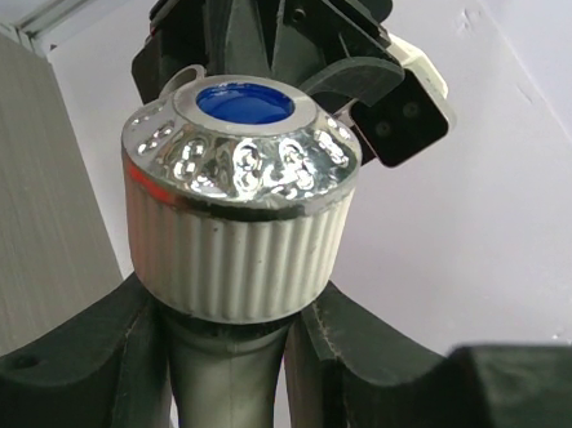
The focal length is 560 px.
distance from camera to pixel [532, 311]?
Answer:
Pixel [532, 311] lies at roughly 65.9 centimetres from the camera.
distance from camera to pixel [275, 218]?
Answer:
Pixel [275, 218] lies at roughly 8.1 centimetres from the camera.
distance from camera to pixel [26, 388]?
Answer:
Pixel [26, 388] lies at roughly 4.1 centimetres from the camera.
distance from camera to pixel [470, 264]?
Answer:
Pixel [470, 264] lies at roughly 68.2 centimetres from the camera.
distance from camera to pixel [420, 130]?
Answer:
Pixel [420, 130] lies at roughly 29.2 centimetres from the camera.
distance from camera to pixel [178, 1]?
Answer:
Pixel [178, 1] lies at roughly 21.4 centimetres from the camera.
